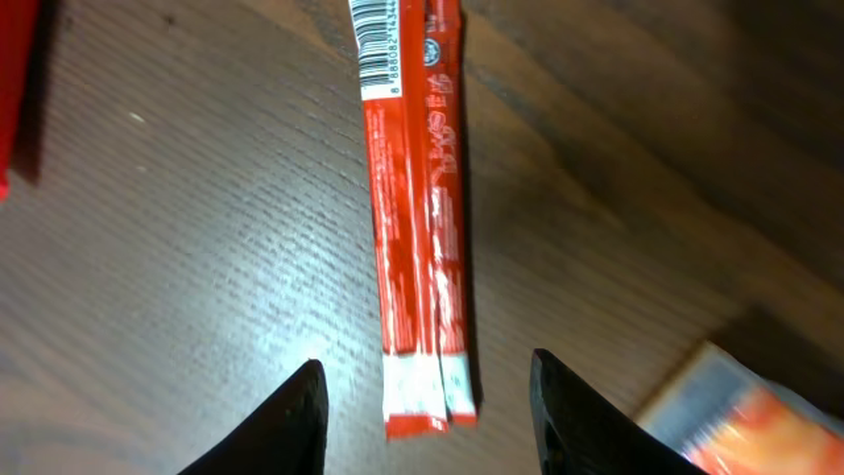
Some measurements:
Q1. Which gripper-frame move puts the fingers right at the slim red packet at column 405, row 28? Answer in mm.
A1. 4 millimeters to the left; 74 millimeters up; 69 millimeters forward

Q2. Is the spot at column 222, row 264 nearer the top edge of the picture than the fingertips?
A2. yes

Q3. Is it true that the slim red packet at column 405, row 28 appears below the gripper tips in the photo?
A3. no

